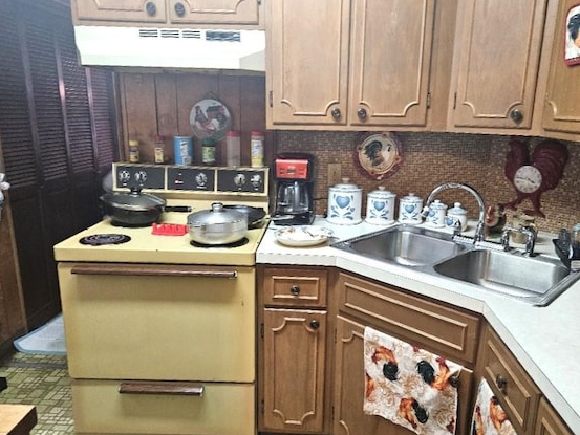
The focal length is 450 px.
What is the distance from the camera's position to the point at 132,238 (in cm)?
185

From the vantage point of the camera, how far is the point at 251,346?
179cm

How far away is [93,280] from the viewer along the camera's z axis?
1.74 metres

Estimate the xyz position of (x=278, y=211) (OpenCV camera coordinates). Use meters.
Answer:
(-0.05, -0.03, 2.13)

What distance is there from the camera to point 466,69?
5.68 feet

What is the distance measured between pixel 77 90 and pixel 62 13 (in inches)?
20.1

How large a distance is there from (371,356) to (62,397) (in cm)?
163

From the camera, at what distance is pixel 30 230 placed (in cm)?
288

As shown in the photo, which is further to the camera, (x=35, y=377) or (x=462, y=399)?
(x=35, y=377)

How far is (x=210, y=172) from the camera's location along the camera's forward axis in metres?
2.22

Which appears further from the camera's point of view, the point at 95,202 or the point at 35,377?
the point at 95,202

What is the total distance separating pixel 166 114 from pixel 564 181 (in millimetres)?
1879

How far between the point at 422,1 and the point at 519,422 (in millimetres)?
1506

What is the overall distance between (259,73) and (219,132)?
1.26ft

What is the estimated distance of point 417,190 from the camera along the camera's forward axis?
7.30 ft

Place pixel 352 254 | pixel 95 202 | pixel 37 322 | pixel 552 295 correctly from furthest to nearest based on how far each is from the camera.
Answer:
pixel 95 202, pixel 37 322, pixel 352 254, pixel 552 295

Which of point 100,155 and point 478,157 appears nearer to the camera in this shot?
point 478,157

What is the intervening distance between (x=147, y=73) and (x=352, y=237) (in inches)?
51.0

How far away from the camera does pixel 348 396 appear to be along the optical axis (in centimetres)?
177

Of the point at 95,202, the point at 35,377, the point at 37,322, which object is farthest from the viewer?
the point at 95,202

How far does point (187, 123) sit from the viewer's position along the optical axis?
7.62 feet

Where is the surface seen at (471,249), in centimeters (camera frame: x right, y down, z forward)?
(71, 13, 175)

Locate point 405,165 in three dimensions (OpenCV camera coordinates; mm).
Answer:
(565, -256, 2209)
